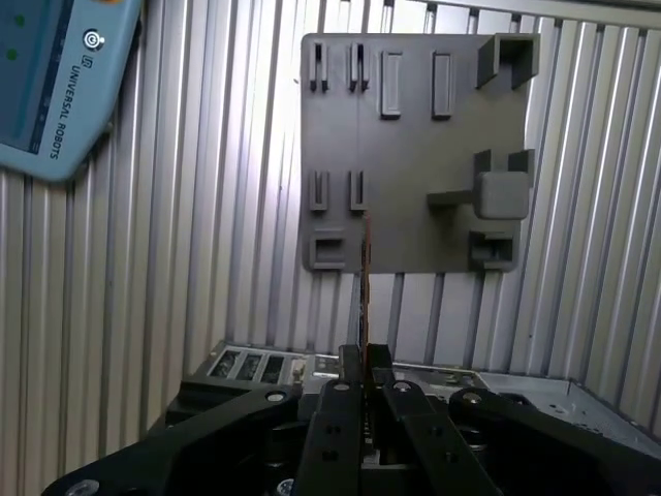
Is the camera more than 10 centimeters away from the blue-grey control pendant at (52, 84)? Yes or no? yes
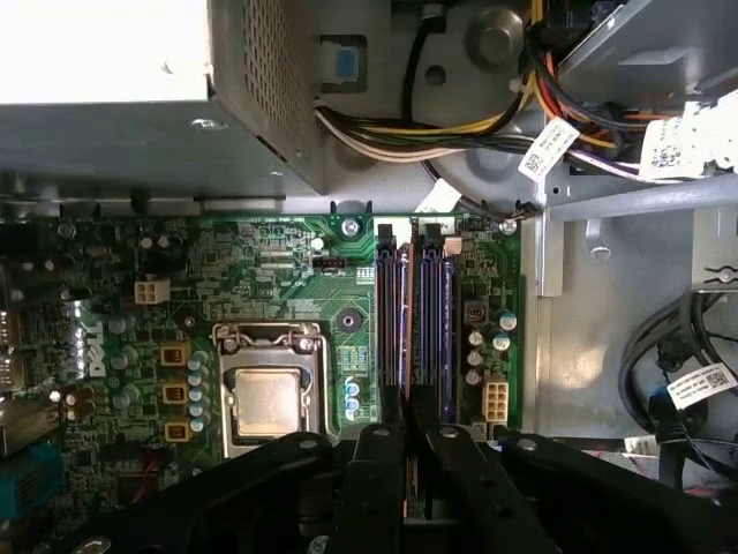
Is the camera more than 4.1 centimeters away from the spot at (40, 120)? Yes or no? yes
